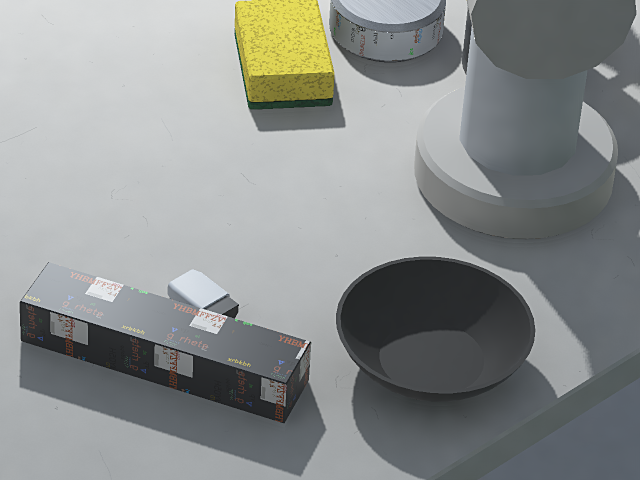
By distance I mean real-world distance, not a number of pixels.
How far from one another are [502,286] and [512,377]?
60 millimetres

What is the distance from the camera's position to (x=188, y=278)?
1.656m

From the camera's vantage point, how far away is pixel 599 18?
161.5cm

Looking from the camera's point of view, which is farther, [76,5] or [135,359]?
[76,5]

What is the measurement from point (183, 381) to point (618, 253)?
0.324 metres

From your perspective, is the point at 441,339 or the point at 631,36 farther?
the point at 631,36

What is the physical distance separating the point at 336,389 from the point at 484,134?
219 millimetres

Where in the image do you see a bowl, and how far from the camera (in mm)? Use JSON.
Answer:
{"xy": [435, 328], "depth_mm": 1646}

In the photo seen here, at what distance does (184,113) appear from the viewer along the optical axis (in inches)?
71.16

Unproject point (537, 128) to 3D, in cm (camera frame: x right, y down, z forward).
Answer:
(14.5, -7.4, 169.3)

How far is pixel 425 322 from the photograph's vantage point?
1.650 m

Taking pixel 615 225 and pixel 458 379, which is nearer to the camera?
pixel 458 379

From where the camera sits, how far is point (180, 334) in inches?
62.40

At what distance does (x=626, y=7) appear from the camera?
1611 mm

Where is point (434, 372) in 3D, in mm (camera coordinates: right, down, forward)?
(73, 84, 1616)

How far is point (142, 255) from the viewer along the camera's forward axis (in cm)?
169.2

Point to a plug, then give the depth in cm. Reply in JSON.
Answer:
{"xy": [202, 294], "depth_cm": 164.6}

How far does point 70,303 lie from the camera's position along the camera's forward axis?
1601 mm

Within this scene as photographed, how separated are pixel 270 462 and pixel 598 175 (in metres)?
0.329
